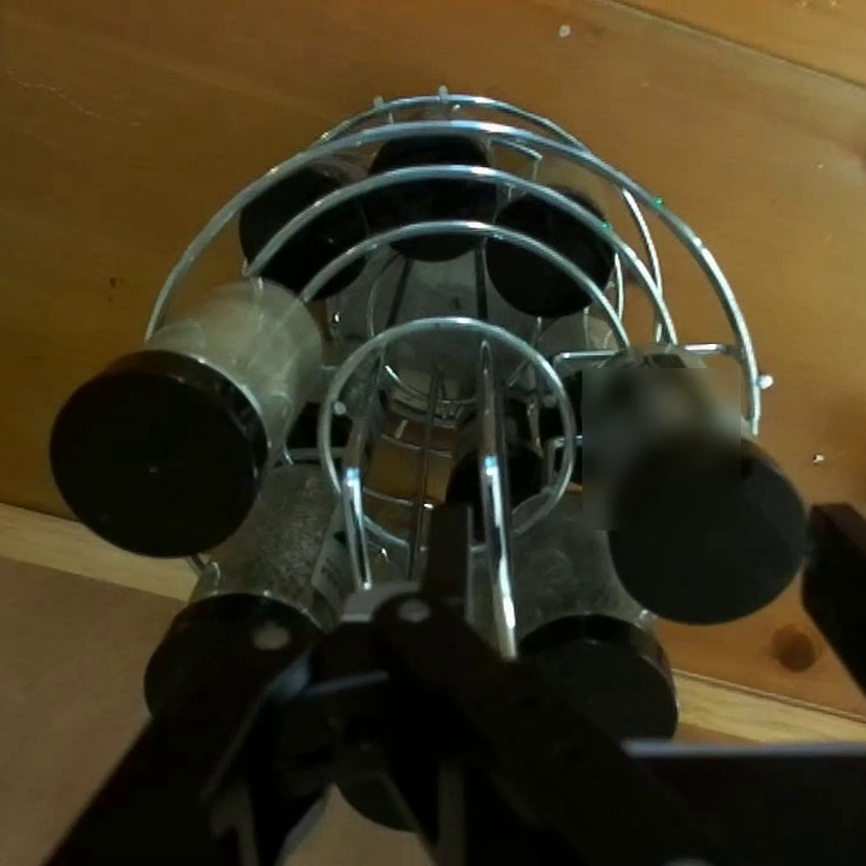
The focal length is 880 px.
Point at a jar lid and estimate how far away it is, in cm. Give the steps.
Position in the image: (158, 443)
Edge pixels: (64, 406), (253, 500)
Size in pixels = √((253 − 64)² + (500 − 406)²) = 211 px
Real size ≈ 4.2 cm
Depth = focal length × real size ÷ size in pixels = 880 × 4.2 ÷ 211 = 17.5 cm
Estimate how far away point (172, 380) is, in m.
0.178
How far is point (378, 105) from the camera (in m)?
0.333
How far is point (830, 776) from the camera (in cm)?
9.1
